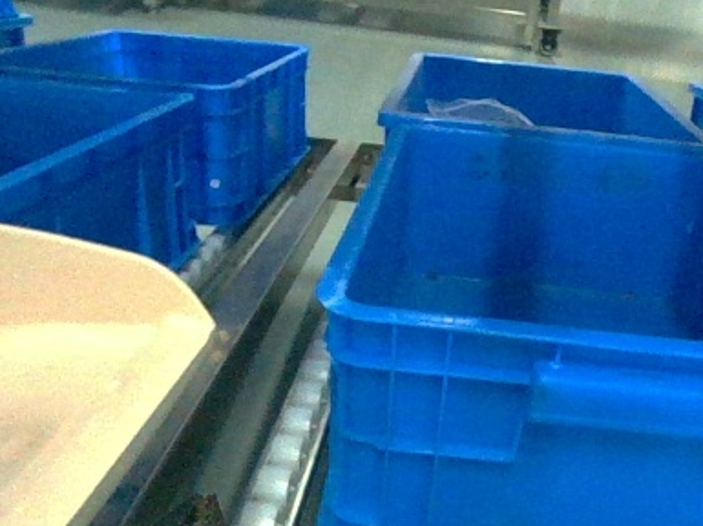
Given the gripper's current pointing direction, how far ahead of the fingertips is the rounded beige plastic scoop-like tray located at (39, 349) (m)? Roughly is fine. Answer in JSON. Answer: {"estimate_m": 0.17}
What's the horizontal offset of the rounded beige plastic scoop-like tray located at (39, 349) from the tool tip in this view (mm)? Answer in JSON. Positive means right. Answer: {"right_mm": -178}
